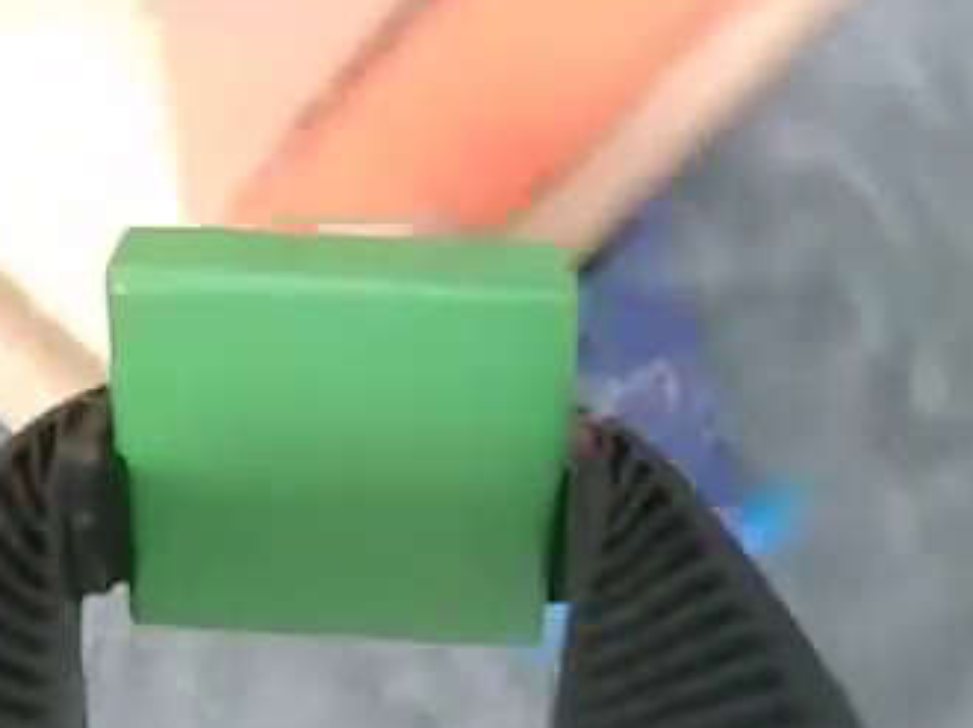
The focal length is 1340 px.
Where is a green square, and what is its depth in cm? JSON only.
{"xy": [343, 408], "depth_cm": 11.4}
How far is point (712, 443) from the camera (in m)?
0.191
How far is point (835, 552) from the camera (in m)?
0.200
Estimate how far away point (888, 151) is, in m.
0.187
